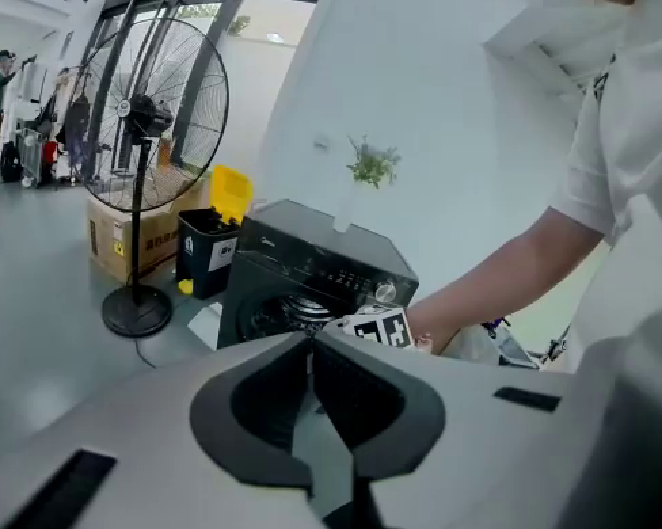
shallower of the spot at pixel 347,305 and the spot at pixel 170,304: spot at pixel 347,305
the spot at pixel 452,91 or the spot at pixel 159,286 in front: spot at pixel 452,91
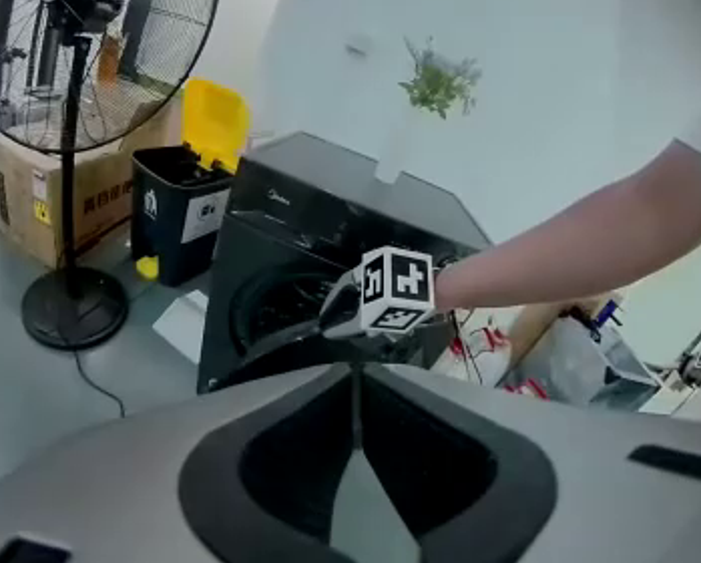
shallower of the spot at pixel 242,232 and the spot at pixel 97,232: spot at pixel 242,232
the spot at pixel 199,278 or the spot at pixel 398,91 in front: spot at pixel 398,91
